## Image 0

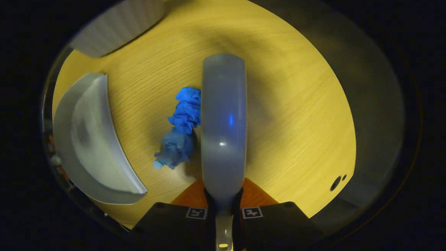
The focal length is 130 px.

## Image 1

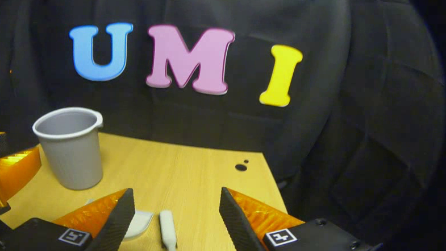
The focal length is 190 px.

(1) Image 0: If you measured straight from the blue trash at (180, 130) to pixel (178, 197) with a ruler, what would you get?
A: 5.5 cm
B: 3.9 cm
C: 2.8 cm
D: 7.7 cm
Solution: D: 7.7 cm
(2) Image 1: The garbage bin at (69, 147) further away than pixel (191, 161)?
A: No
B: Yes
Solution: A: No
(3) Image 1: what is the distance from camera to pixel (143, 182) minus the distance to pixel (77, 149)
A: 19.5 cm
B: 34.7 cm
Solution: A: 19.5 cm
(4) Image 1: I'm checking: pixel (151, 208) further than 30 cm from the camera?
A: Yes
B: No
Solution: A: Yes
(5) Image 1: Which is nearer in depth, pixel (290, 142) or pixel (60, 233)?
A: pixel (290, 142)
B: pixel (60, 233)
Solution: B: pixel (60, 233)
